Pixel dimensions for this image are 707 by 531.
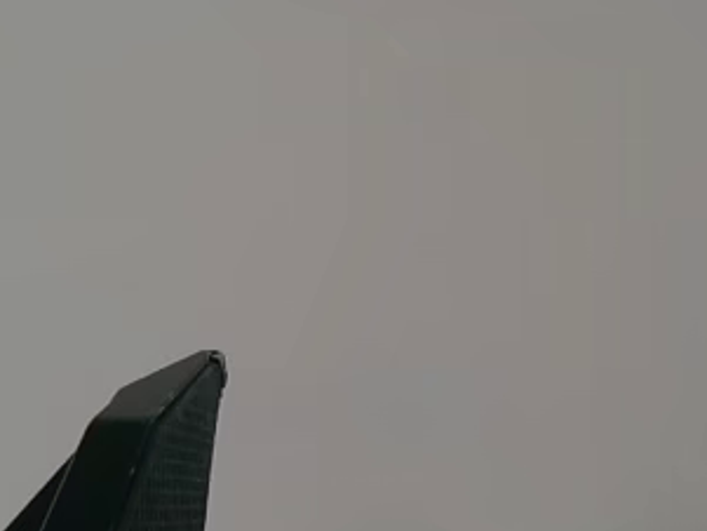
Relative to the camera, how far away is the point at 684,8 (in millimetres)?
296

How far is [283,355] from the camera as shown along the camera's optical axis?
0.817 ft

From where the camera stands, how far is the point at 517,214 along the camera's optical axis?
10.29 inches

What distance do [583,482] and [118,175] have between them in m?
0.15

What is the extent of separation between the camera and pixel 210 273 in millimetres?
258

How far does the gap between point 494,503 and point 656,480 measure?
44 mm

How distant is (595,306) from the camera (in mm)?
253

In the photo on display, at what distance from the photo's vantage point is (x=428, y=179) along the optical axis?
0.26m

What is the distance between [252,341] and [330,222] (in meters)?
0.04

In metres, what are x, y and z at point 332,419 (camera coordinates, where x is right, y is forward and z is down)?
(-0.005, 0.242, 0.041)

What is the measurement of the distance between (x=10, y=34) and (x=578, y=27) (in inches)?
6.72

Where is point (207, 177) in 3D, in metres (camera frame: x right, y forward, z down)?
(-0.041, 0.271, -0.025)

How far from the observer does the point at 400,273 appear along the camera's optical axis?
25.4cm

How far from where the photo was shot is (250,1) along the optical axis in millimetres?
287

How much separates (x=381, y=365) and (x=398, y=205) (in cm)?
4.6

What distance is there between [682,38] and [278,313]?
6.11 inches

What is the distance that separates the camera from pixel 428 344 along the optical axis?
0.25m

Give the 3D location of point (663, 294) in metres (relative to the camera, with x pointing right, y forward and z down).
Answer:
(0.088, 0.257, 0.008)
